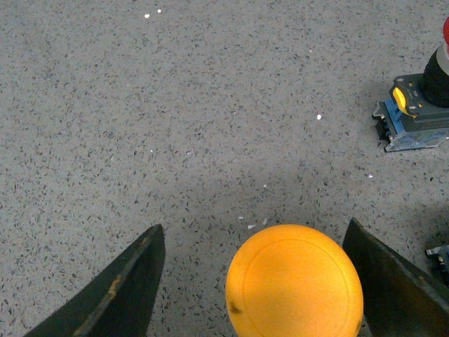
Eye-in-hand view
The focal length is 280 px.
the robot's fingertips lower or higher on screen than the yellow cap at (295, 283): higher
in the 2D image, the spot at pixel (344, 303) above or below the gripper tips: below
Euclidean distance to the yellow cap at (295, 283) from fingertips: 31 millimeters
